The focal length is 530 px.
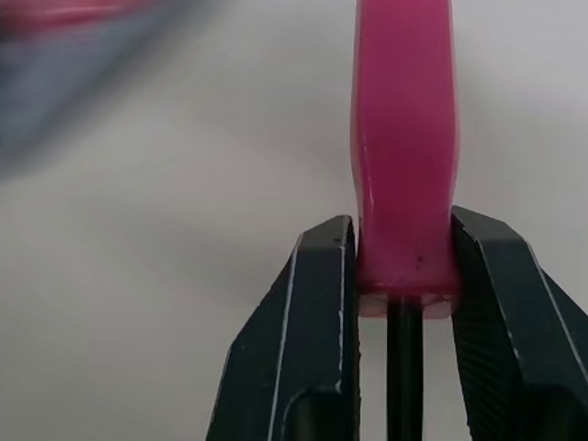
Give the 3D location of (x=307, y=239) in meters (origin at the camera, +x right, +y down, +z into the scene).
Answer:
(0.002, 0.003, 0.083)

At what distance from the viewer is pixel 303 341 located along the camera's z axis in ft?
0.208

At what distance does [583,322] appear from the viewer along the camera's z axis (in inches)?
2.39

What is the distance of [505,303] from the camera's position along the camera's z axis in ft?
0.206

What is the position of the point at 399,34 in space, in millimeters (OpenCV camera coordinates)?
(21, -36, 99)

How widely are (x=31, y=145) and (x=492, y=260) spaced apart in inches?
5.82

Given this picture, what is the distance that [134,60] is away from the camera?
182mm

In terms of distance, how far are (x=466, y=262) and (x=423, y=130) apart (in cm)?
2.6

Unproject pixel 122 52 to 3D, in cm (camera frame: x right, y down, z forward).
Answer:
(-5.9, -5.8, 18.4)

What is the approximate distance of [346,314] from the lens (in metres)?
0.065

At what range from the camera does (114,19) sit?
0.630 feet

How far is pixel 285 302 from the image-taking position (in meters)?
0.068

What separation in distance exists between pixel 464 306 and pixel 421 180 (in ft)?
0.073

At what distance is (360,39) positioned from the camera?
0.102m

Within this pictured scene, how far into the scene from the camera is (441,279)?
3.10 inches

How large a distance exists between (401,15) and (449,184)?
38mm

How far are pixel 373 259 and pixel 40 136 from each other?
12.9 cm

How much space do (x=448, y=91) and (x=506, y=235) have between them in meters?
0.032
